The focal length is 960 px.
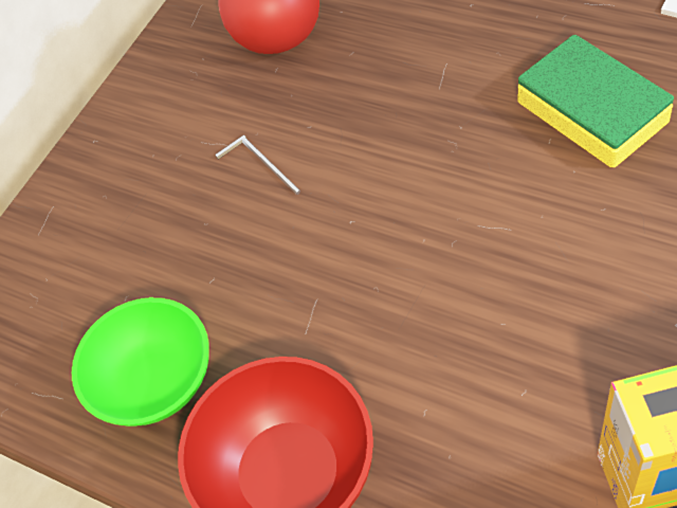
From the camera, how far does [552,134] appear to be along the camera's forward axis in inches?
25.41

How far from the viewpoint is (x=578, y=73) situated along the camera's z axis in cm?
63.8

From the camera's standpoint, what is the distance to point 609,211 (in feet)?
1.988

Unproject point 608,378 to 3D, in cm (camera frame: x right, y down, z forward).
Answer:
(15.3, 7.0, 54.5)

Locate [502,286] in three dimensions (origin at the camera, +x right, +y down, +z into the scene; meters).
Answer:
(0.101, 0.020, 0.588)

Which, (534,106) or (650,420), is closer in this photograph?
(650,420)

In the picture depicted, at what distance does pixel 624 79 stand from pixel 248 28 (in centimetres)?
26.1

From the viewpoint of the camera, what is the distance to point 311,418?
551 mm

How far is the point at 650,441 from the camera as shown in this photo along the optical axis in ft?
1.405

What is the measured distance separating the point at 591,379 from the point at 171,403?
0.803 ft

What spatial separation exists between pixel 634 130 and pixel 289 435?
287 millimetres

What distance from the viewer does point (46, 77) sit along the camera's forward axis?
0.858 m

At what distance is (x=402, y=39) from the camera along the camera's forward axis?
715mm

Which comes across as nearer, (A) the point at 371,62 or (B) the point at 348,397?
(B) the point at 348,397

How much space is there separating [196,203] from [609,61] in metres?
0.294

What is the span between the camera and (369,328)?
58.6 cm

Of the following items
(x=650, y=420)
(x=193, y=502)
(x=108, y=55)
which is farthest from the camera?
(x=108, y=55)
